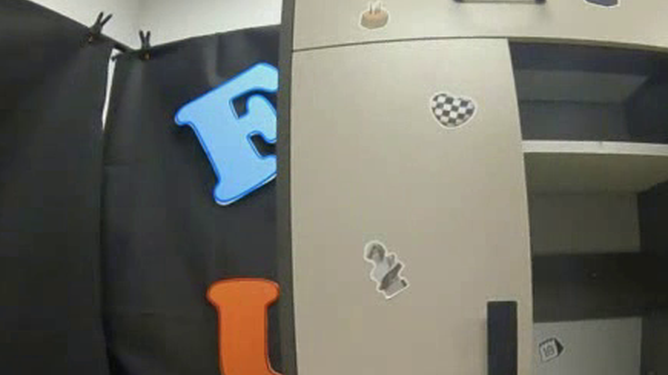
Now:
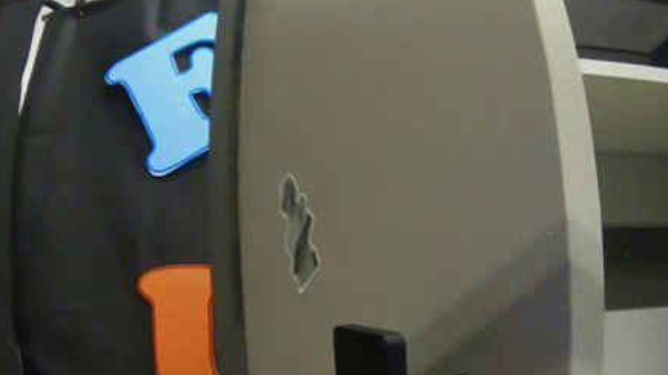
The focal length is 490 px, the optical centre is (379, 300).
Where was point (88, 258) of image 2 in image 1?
[167, 272]
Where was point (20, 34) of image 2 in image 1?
[97, 76]
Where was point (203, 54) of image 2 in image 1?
[257, 101]
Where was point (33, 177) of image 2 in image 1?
[116, 203]
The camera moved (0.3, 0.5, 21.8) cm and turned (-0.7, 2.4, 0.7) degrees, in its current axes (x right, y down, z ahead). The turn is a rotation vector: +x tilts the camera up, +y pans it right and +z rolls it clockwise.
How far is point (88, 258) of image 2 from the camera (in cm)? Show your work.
Same point in image 1: (167, 272)
Lens distortion: too large to triangulate
Estimated depth: about 70.2 cm
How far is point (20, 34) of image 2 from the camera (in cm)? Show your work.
Same point in image 1: (97, 76)
Lens distortion: too large to triangulate
Estimated depth: about 61.6 cm
